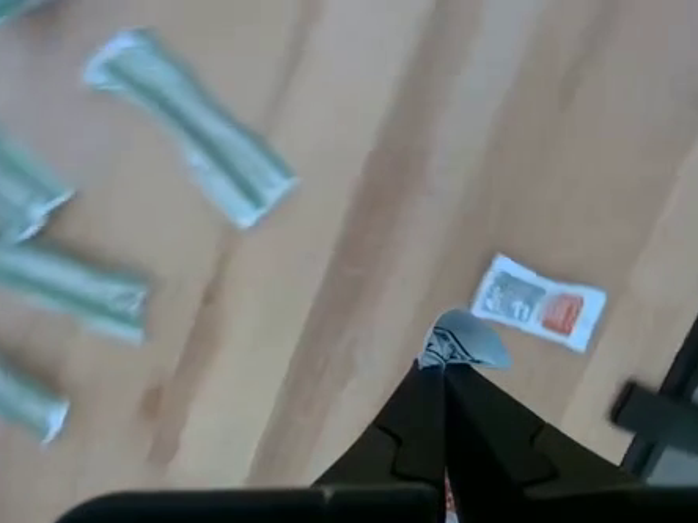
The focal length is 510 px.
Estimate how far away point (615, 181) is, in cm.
23.0
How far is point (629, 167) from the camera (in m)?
0.23
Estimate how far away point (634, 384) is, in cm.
25.3
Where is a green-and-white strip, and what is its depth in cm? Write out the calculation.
Pixel: (244, 175)
Opposite edges: (105, 44), (274, 204)
Size in the image = sqrt((274 - 105)^2 + (204 - 44)^2) = 233 px
Actual size ≈ 8.9 cm
Depth = focal length * actual size / size in the image = 510 * 8.9 / 233 = 19.5 cm
